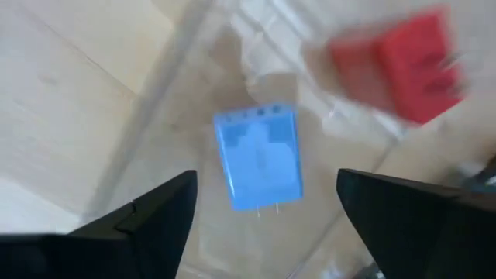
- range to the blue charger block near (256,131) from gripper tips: 0.03 metres
